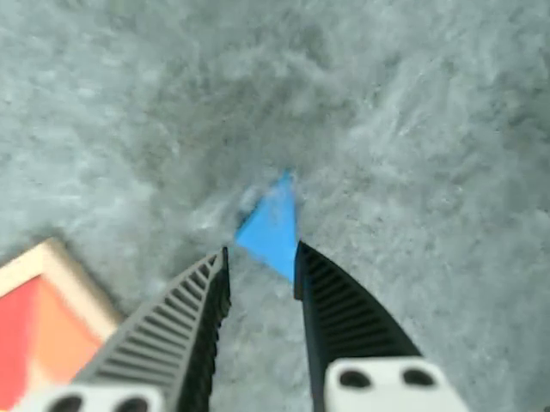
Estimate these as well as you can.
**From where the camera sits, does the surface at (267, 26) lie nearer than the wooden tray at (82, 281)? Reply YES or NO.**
YES

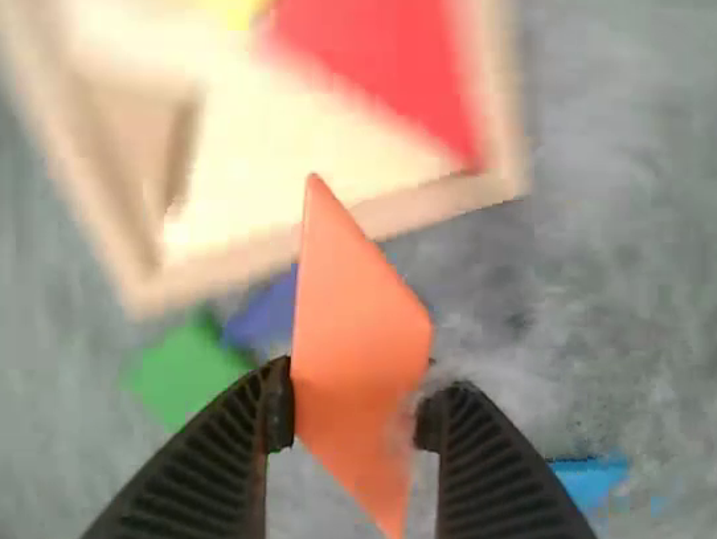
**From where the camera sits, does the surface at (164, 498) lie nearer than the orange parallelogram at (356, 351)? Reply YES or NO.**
YES

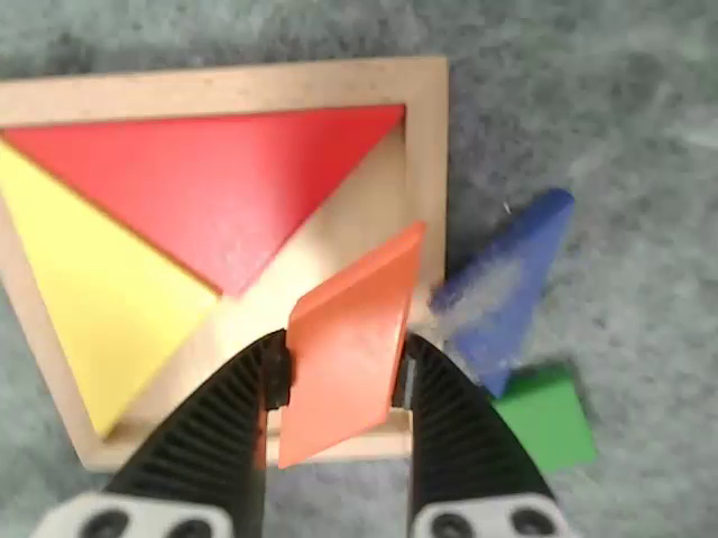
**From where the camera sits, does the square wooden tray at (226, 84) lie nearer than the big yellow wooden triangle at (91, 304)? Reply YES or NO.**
YES

